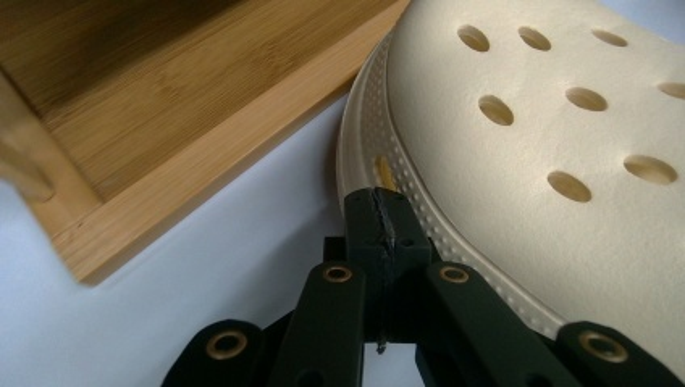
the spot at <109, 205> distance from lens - 12.8 centimeters
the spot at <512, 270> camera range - 8.1 centimeters
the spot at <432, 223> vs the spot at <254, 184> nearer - the spot at <432, 223>
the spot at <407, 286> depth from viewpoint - 7.8 centimeters
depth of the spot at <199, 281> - 12.9 centimeters
